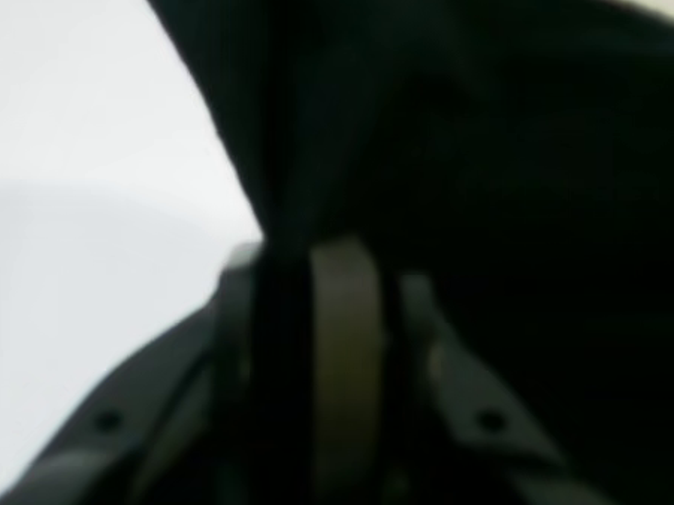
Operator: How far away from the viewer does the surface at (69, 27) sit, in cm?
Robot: 30.4 cm
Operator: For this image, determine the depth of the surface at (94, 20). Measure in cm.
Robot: 30.3 cm
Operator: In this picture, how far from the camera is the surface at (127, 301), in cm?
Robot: 25.6 cm
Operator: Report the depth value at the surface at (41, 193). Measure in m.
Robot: 0.280 m
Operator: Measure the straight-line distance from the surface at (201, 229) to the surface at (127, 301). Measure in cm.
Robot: 3.3 cm
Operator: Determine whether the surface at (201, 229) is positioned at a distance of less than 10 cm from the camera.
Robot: No
